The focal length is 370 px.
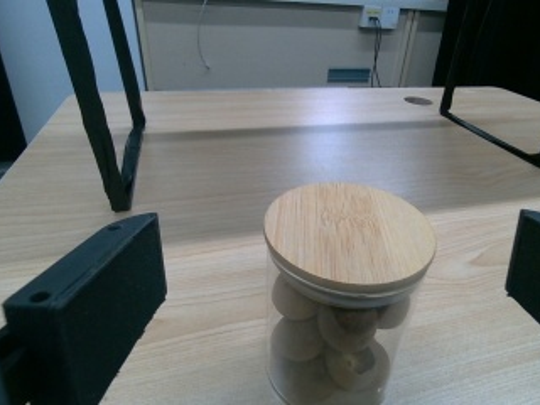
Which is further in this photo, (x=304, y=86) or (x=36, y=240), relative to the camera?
(x=304, y=86)

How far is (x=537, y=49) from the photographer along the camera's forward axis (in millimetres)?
1346

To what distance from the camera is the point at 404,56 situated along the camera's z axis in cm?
172.8

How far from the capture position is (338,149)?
406 mm

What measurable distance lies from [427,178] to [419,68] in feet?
5.50

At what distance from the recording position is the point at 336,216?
13.5cm

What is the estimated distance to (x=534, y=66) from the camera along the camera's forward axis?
136.8cm

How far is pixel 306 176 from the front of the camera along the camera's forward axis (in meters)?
0.34

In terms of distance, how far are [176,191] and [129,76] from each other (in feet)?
0.70

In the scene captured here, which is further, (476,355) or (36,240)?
(36,240)

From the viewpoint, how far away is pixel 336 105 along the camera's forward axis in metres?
0.57

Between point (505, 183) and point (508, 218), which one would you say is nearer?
point (508, 218)

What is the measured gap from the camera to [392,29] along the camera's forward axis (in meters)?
1.64

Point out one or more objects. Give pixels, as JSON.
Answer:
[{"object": "glass jar", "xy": [345, 299]}, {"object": "round wooden lid", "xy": [348, 237]}]

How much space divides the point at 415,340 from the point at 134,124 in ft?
1.27

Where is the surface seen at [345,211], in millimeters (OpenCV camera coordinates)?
(29, 4, 139)

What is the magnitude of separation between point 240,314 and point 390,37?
70.36 inches

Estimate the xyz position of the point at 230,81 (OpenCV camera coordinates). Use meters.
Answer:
(-0.172, -0.534, 1.628)
